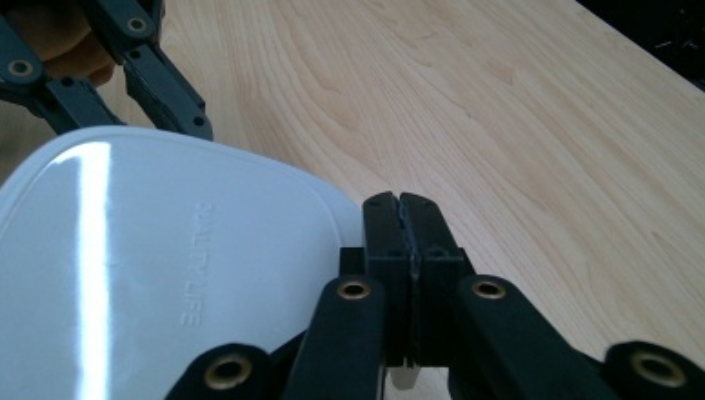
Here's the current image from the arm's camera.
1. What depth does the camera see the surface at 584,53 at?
That's 40.5 centimetres.
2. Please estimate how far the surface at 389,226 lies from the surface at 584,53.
It comes to 42.5 centimetres.
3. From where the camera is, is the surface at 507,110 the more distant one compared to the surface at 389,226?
Yes.
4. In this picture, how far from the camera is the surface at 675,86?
37.9 centimetres from the camera.
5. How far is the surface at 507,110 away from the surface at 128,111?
Estimated: 31.2 centimetres.
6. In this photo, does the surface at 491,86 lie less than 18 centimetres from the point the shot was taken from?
No.
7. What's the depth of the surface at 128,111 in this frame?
31.1 centimetres.
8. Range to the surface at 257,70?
35.5 centimetres, roughly.
